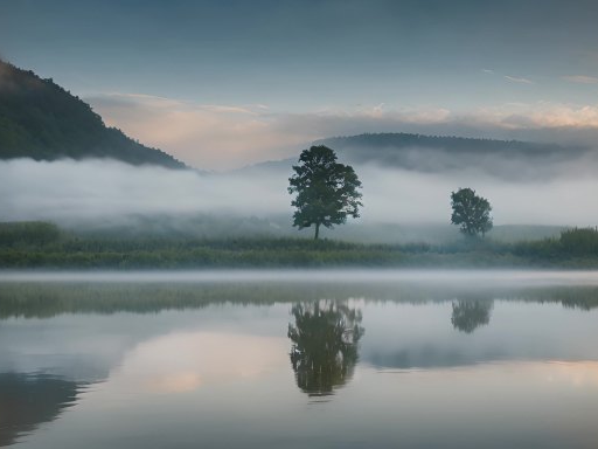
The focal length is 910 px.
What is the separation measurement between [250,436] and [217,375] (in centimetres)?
531

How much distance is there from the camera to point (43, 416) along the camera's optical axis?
44.7 feet

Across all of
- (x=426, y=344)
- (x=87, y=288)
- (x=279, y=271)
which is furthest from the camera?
(x=279, y=271)

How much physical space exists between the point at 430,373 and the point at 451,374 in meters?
0.41

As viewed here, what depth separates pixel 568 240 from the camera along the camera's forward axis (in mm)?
77999

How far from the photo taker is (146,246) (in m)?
76.8

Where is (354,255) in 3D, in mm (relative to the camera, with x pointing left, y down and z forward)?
(-4352, 2429, 71375)

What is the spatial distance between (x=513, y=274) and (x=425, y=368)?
164 feet

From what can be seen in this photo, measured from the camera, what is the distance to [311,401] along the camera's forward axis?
48.3ft

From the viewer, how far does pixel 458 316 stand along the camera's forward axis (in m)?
29.5

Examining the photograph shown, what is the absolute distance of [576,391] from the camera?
1561 cm

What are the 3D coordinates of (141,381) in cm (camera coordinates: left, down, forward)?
(292, 292, 1697)

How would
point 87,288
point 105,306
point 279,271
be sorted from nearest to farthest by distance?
point 105,306 < point 87,288 < point 279,271

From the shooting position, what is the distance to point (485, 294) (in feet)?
134

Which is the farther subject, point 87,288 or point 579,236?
point 579,236

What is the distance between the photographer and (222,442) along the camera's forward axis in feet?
39.7

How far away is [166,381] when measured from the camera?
17.0 m

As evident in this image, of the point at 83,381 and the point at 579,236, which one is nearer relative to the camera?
the point at 83,381

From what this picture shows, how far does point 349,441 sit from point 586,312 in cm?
2142

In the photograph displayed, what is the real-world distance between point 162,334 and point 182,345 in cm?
244

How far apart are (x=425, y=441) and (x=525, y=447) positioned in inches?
50.4

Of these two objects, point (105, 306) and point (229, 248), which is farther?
point (229, 248)

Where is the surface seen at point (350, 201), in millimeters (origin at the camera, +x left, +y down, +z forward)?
(-4359, -1909, 76313)
